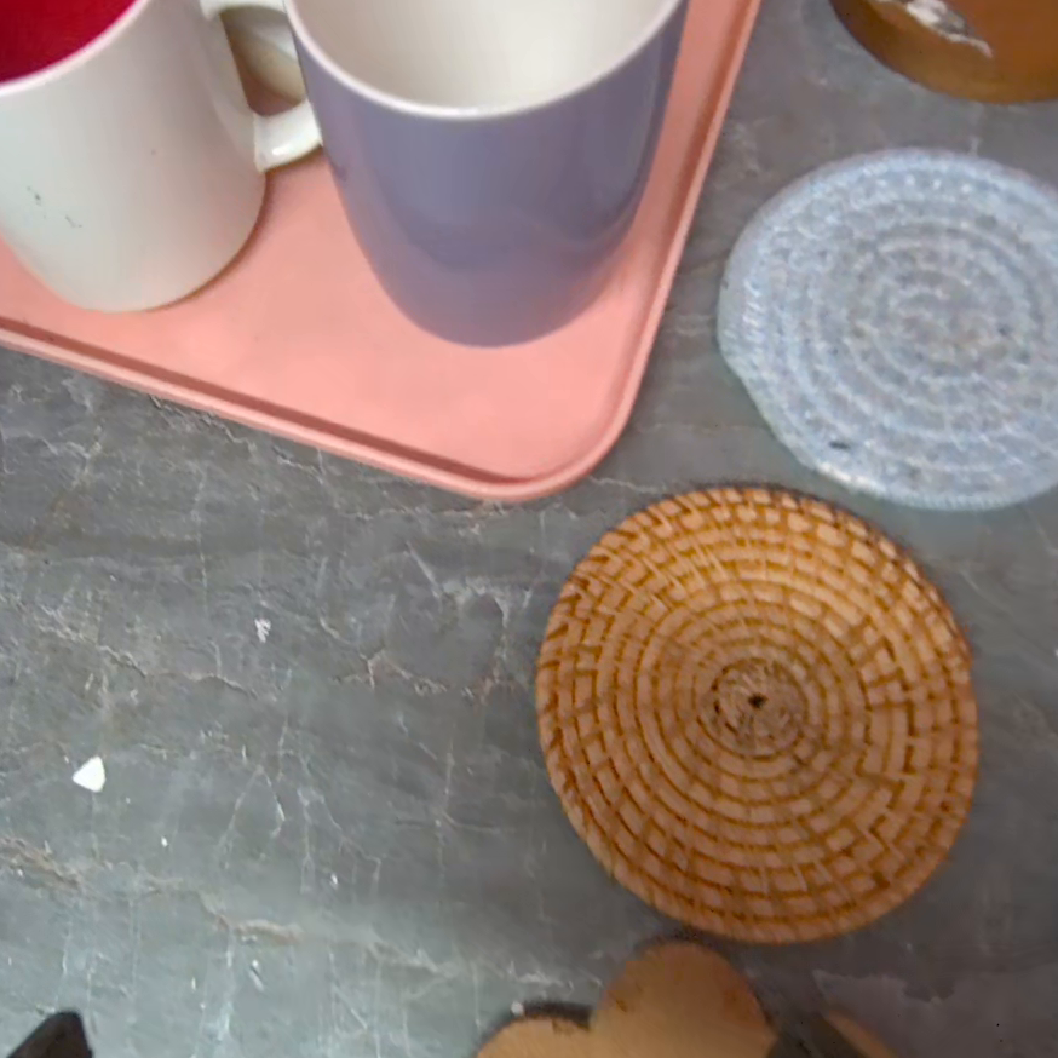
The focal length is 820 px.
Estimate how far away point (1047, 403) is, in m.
0.215
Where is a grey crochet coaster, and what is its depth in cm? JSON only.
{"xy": [929, 327], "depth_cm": 22.4}
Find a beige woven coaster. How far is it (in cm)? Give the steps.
Position in the image: (759, 720)
Edge pixels: (539, 714), (977, 714)
Size in pixels = 977 − 539 = 438 px
True size ≈ 10.6 cm
Distance = focal length × true size ÷ size in pixels = 820 × 10.6 ÷ 438 = 19.8 cm
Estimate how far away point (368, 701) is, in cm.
22.1
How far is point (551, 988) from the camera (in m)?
0.199
